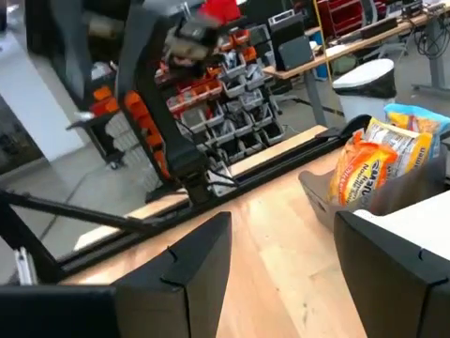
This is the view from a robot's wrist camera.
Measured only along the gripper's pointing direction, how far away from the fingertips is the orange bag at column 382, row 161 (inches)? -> 11.9
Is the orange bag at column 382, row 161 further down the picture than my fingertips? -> no
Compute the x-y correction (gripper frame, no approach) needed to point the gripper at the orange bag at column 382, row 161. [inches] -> right: 6.7, down: 3.1
